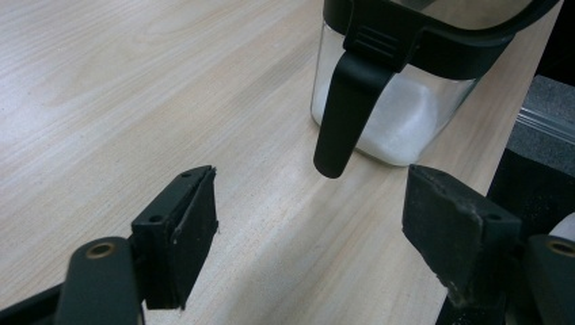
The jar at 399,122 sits 14 cm from the camera.
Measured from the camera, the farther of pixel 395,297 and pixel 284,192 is pixel 284,192.
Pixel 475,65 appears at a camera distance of 10 cm.
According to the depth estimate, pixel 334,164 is 13 cm from the camera.
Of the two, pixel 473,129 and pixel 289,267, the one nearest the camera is pixel 289,267.
